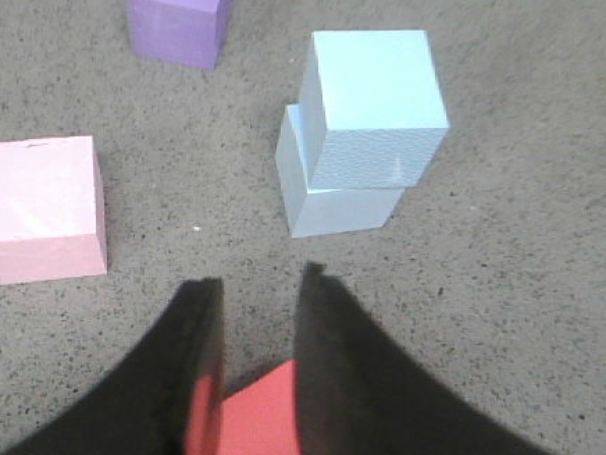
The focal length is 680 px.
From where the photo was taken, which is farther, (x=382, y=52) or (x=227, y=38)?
(x=227, y=38)

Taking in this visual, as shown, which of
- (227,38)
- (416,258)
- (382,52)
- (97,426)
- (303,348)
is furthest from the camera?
(227,38)

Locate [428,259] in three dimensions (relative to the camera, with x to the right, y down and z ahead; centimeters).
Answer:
(7.7, 1.9, 43.2)

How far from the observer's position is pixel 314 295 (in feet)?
0.365

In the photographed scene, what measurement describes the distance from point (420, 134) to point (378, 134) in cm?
2.1

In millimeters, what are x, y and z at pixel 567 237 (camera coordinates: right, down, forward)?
(169, 5, 452)

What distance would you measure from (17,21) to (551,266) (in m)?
0.395

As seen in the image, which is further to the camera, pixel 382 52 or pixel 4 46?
pixel 4 46

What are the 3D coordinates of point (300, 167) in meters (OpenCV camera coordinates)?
(-0.001, -0.033, 0.378)

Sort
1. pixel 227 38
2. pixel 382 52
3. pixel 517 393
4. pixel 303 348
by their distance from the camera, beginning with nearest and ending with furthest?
pixel 303 348 → pixel 382 52 → pixel 517 393 → pixel 227 38

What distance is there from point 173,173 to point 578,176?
0.272 m

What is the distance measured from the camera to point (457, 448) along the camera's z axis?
2.82 inches

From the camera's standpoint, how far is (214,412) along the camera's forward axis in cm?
10.9

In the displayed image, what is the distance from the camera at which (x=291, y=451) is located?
12.39 inches

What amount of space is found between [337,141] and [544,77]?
252mm

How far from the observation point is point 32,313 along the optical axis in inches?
15.05

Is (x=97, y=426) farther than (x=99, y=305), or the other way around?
(x=99, y=305)

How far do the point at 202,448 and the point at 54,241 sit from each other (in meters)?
0.275

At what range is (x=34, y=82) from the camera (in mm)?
446

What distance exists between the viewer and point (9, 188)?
34.7 cm

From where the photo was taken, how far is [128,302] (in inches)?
15.47

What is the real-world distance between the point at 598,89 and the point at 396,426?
0.496m

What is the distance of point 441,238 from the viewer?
0.439m
